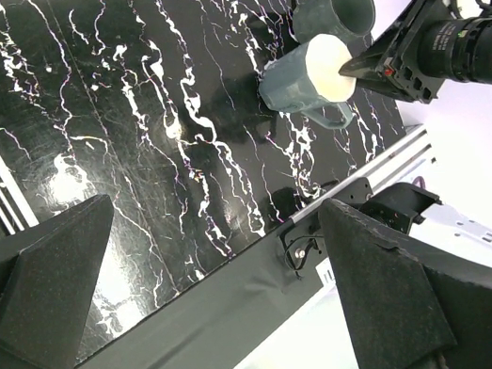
The camera is separated from the grey-teal cup located at <304, 82> by 16.9 inches.
Measured across, the grey-teal cup located at <304, 82> comes to 4.4 inches.
